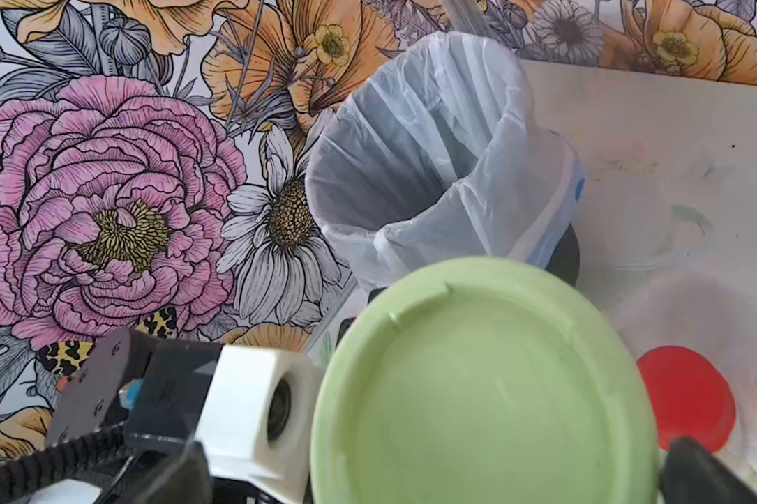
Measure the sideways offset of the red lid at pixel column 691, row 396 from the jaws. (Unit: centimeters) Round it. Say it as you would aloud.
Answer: right by eighteen centimetres
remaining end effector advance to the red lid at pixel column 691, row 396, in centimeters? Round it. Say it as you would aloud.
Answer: eighteen centimetres
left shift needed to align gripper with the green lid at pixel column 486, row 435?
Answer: no
